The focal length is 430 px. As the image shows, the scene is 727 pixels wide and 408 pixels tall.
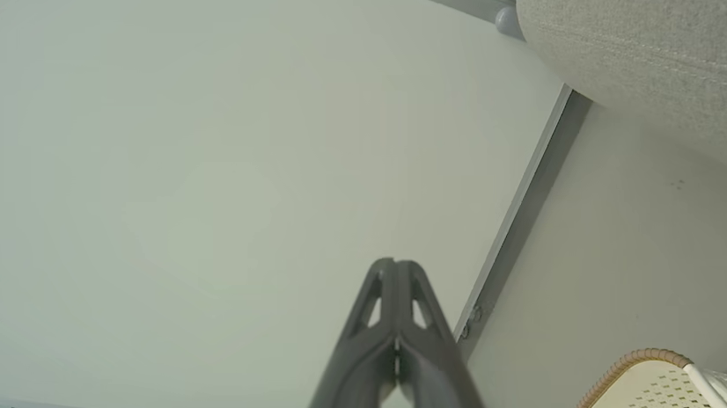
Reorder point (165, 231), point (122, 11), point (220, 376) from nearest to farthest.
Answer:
point (122, 11) → point (165, 231) → point (220, 376)

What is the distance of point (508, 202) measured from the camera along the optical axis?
807 mm

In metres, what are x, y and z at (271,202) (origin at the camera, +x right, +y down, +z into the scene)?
(-0.162, 0.000, 0.775)

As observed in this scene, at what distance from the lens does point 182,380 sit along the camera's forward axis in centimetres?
92.2

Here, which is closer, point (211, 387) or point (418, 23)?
point (418, 23)

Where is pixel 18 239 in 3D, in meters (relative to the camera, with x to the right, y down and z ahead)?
(-0.607, 0.063, 0.765)

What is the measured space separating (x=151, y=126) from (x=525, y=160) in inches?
25.04

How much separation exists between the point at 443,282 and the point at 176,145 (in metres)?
0.554

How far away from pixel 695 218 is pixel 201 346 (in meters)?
0.885

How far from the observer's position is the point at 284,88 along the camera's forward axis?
0.702 meters

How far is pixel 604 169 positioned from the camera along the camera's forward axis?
2.277ft

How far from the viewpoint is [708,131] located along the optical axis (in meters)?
0.221

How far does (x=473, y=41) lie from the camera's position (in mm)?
692

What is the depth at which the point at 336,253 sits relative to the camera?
0.825 m

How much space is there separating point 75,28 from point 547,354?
0.907 meters

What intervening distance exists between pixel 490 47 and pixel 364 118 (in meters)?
0.230

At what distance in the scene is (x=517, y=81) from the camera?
2.362ft

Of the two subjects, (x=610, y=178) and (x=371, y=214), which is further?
(x=371, y=214)

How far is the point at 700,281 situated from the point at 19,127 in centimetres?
98.8

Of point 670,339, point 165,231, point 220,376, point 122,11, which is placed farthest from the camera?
point 220,376

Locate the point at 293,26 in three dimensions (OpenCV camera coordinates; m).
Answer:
(-0.103, -0.264, 0.669)

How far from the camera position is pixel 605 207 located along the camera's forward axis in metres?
0.670

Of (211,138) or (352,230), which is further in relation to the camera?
(352,230)
